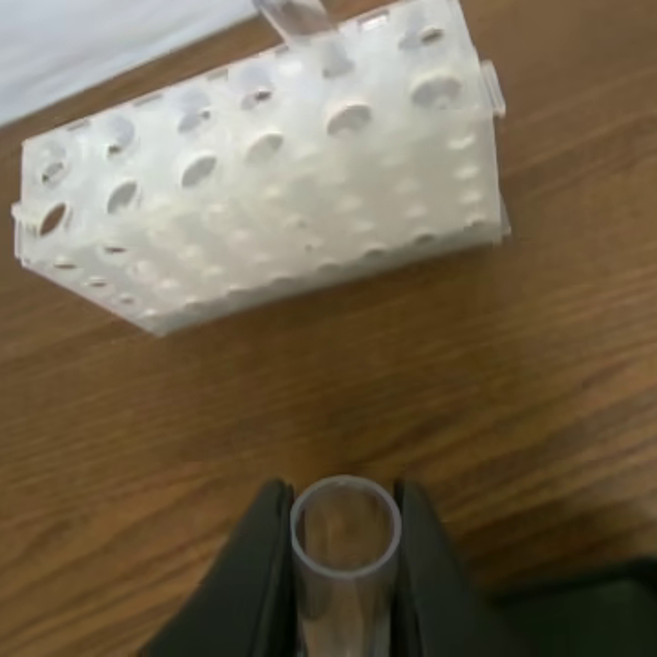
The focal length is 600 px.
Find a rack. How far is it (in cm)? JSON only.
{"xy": [265, 174], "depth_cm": 21.0}
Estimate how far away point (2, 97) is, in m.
0.38
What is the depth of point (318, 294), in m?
0.29
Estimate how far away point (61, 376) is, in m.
0.32
